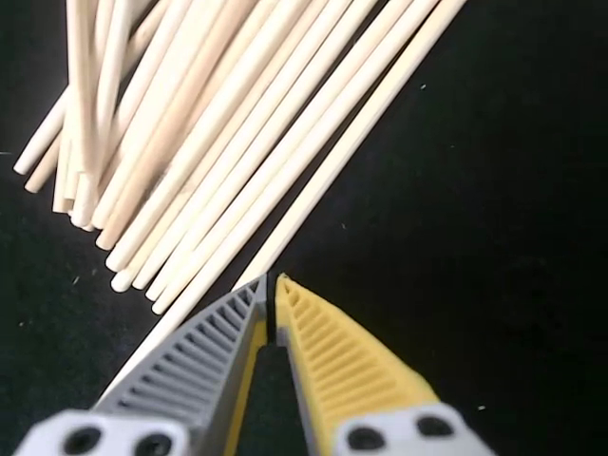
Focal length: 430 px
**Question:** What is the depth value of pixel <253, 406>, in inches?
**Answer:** I'd estimate 5.5 inches.

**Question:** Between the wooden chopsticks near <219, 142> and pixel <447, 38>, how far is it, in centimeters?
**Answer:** The distance is about 7.6 centimeters.

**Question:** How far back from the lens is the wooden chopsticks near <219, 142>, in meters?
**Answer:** I'd say 0.136 meters.

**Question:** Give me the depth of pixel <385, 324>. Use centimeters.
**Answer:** Somewhere near 13.2 centimeters.

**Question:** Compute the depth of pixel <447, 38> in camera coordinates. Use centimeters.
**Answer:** The depth is 13.0 centimeters.

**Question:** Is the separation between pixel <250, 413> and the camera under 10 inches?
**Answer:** Yep.

